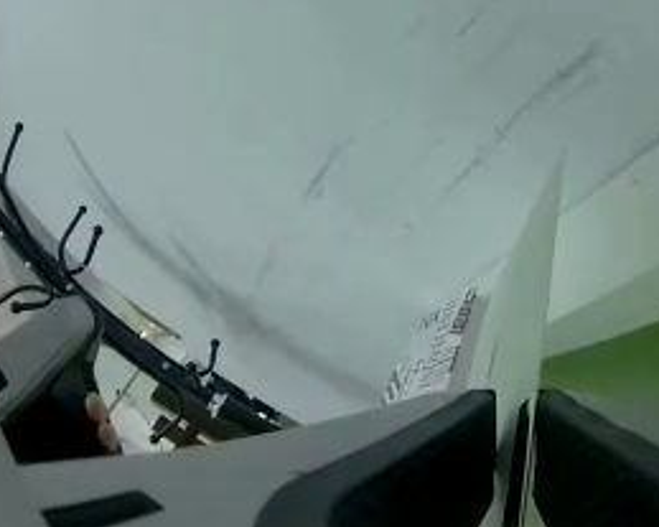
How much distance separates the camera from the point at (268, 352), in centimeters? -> Roughly 110.0 centimeters from the viewpoint.
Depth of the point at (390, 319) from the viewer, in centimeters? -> Somewhere near 75.2 centimeters.
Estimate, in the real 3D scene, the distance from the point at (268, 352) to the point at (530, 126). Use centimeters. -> Roughly 90.5 centimeters in a straight line.
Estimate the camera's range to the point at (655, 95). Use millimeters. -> Around 279 millimeters.
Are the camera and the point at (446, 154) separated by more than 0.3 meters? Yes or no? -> Yes.
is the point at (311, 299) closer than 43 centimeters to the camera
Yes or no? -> No.
